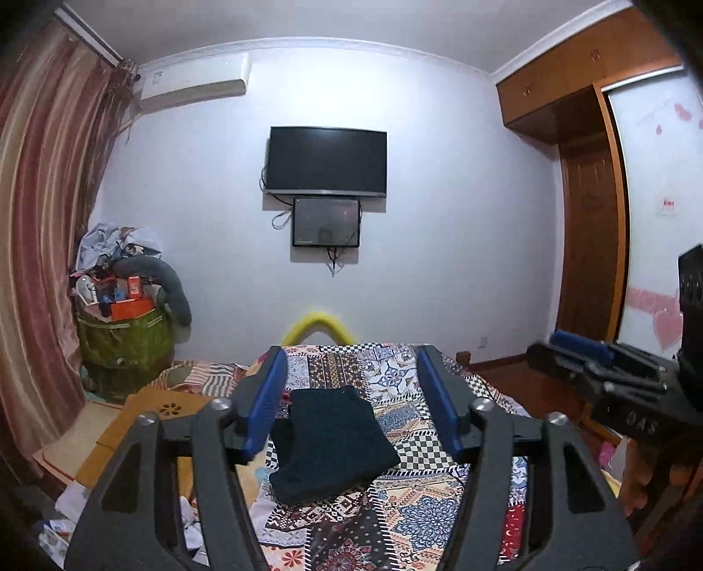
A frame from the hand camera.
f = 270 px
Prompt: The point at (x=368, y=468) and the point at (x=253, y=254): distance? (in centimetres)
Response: 140.2 centimetres

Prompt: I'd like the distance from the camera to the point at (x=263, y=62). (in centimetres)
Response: 134.7 centimetres

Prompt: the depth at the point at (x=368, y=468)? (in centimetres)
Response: 42.8 centimetres

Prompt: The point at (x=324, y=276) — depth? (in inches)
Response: 65.2 inches

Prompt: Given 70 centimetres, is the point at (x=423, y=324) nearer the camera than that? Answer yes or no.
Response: No

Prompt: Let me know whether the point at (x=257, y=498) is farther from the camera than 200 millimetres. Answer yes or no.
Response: Yes

